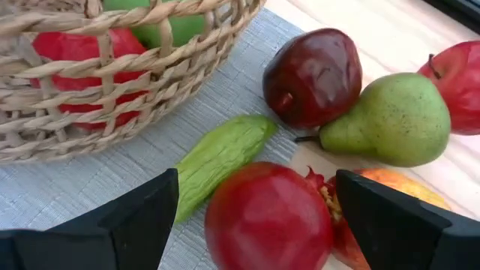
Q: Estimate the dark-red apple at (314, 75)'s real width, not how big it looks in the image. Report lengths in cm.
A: About 7.7 centimeters, judging by the image.
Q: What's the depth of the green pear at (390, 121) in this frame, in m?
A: About 0.175 meters from the camera.
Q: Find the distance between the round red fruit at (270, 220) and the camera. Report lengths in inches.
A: Maybe 5.3 inches.
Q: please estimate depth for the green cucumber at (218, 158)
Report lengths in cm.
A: 17.6 centimeters, roughly.
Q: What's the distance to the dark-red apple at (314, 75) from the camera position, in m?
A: Somewhere near 0.176 meters.
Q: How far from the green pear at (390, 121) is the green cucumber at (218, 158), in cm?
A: It's about 12.7 centimeters.
